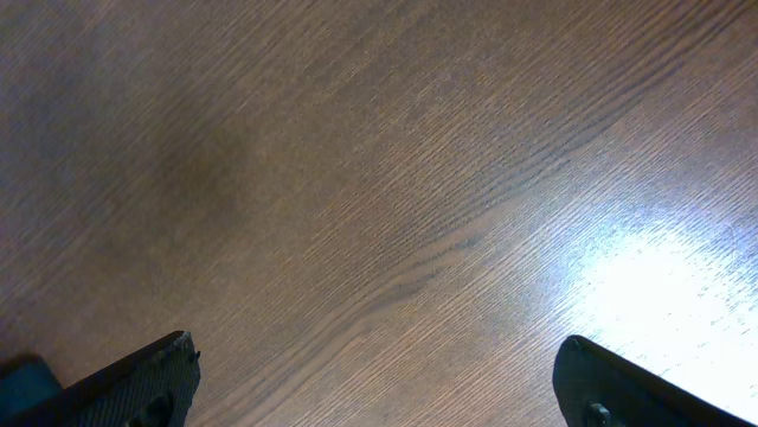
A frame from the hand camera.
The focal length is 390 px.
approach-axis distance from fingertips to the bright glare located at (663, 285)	6 inches
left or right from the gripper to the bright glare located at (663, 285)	right
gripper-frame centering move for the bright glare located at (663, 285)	right 8 inches, then down 3 inches
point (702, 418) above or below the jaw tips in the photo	below
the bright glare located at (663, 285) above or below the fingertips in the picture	above
